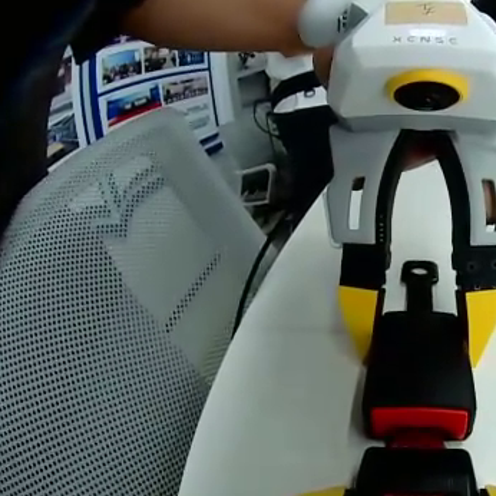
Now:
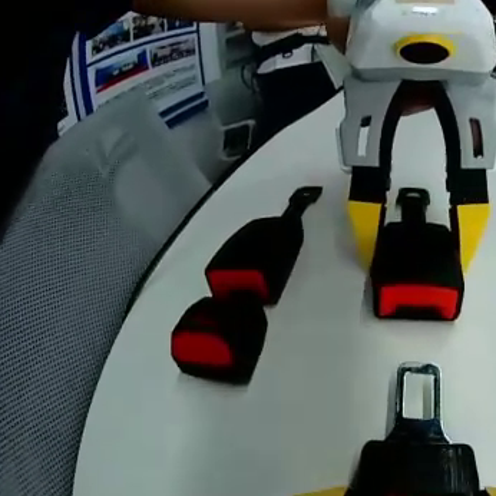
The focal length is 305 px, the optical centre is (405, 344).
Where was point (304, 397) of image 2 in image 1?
out of view
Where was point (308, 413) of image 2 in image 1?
out of view
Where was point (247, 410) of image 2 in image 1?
out of view
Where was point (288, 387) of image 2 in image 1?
out of view
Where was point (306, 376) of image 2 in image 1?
out of view
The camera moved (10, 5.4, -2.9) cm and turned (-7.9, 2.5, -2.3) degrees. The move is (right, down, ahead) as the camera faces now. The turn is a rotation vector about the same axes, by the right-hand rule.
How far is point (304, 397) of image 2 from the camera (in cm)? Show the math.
Match in image 1: out of view, so can't triangulate
Depth ≈ 15.3 cm
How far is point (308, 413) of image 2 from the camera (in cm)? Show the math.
Match in image 1: out of view, so can't triangulate
Depth ≈ 14.8 cm
